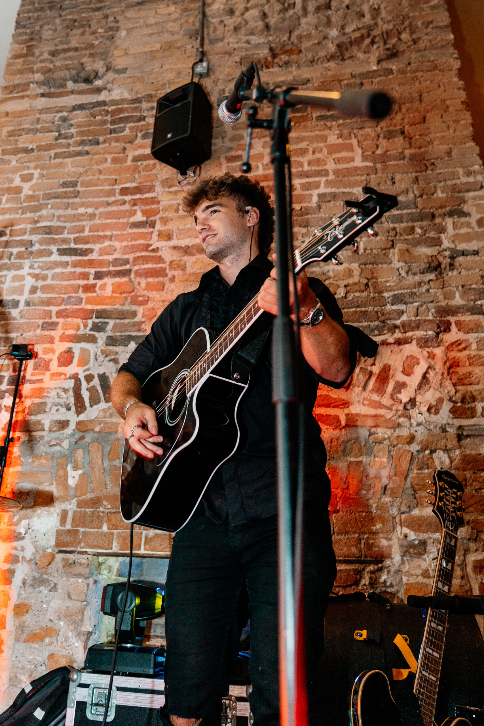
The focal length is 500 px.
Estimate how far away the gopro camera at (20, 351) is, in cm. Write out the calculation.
Edge pixels: (8, 353), (36, 353)
Physical size across the view ≈ 15.0 cm
Size in the image = 36 − 8 = 28 px
Depth = focal length × physical size ÷ size in the image = 500 × 15.0 ÷ 28 = 267.9 cm
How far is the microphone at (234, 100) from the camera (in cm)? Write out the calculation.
Edge pixels: (252, 62), (230, 123)
Physical size across the view ≈ 19.0 cm
Size in the image = √((252 − 230)² + (123 − 62)²) = 65 px
Depth = focal length × physical size ÷ size in the image = 500 × 19.0 ÷ 65 = 146.2 cm
